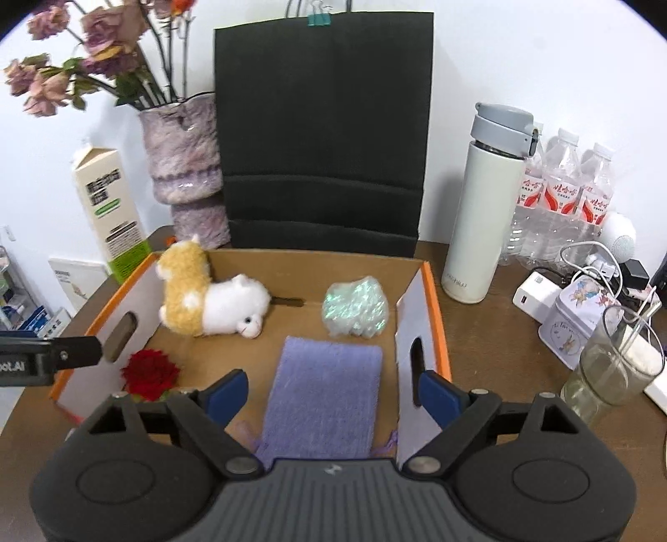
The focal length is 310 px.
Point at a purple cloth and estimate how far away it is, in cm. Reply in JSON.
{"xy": [323, 400], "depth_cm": 26.1}
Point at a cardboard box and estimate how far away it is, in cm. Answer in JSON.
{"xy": [103, 189], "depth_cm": 31.2}
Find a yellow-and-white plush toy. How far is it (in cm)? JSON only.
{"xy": [198, 305], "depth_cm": 29.2}
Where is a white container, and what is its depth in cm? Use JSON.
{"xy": [577, 309], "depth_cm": 26.1}
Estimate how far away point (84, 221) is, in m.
0.626
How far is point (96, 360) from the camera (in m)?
0.151
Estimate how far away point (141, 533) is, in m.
0.032
